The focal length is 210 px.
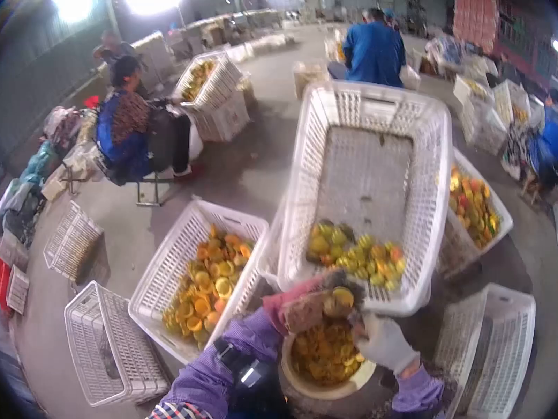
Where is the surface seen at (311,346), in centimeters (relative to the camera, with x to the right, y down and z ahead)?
(9.7, 42.9, 56.7)

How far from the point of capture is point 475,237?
1.845ft

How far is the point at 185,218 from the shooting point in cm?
76.4

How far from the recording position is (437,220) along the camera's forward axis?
1.250 ft

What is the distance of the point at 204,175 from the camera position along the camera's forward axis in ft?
4.368

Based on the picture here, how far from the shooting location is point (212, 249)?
2.725ft

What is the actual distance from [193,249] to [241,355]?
63.9 centimetres

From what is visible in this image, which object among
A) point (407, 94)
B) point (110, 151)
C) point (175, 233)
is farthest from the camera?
point (110, 151)

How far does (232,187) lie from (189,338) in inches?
33.10

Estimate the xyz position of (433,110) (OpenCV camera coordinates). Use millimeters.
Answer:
(368, -240, 372)

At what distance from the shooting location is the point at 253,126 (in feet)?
5.049

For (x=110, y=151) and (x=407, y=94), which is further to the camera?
(x=110, y=151)

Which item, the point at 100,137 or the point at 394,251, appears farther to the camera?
the point at 100,137

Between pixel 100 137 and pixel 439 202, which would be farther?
pixel 100 137

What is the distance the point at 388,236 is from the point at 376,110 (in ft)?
1.373

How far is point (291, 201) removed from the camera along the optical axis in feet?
1.571

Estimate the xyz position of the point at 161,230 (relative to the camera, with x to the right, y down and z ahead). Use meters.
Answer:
(-0.653, 0.111, 1.060)

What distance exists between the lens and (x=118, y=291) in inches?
34.54

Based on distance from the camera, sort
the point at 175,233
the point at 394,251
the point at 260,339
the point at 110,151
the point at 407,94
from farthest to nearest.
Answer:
the point at 110,151, the point at 175,233, the point at 394,251, the point at 407,94, the point at 260,339

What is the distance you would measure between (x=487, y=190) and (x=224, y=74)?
1745mm

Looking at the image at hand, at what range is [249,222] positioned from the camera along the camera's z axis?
72.7 centimetres

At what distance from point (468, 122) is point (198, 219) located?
207.6 centimetres

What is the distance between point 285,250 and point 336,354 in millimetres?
384
